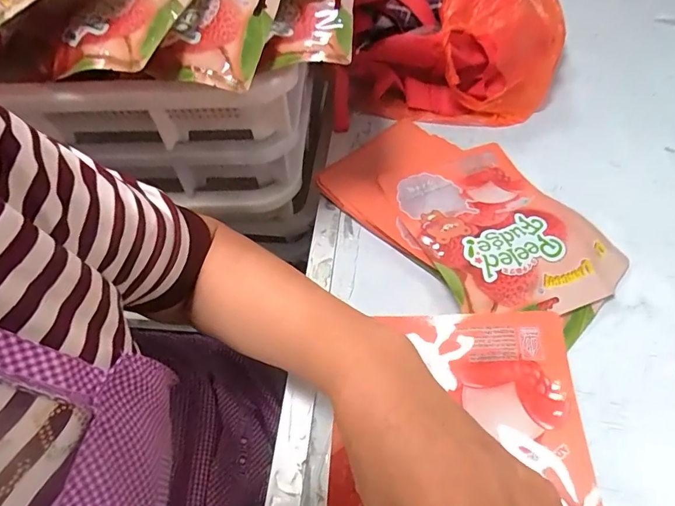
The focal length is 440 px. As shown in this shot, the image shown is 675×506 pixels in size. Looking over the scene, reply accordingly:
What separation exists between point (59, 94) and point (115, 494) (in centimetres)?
28.9

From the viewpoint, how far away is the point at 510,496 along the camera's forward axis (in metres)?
0.188

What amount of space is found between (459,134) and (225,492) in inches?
17.63

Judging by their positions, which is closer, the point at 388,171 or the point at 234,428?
the point at 234,428

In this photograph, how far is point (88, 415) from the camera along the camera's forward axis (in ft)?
0.684

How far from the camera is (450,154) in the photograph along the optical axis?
0.486 m

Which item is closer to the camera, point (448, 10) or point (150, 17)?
point (150, 17)

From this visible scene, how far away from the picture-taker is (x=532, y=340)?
0.288 metres

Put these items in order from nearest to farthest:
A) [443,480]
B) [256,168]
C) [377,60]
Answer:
[443,480]
[256,168]
[377,60]

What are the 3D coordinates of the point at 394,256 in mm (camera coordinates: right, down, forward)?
(59, 4, 440)

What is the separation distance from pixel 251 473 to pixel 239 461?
0.046 ft

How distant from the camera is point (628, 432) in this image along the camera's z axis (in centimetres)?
32.2

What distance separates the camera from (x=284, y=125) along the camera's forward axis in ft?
1.315

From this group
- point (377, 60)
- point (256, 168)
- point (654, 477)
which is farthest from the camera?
point (377, 60)

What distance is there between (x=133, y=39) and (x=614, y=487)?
467mm

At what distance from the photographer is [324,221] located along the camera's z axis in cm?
45.8

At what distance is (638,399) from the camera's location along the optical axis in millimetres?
338

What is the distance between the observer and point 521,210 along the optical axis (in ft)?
1.405

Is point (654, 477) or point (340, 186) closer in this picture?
point (654, 477)

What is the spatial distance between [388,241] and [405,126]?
0.562 feet

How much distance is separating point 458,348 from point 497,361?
27 millimetres

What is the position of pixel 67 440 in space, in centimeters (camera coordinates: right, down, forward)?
(-11.7, 8.2, 20.3)

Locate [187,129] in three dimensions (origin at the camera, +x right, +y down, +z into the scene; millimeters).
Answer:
(-131, -110, 403)
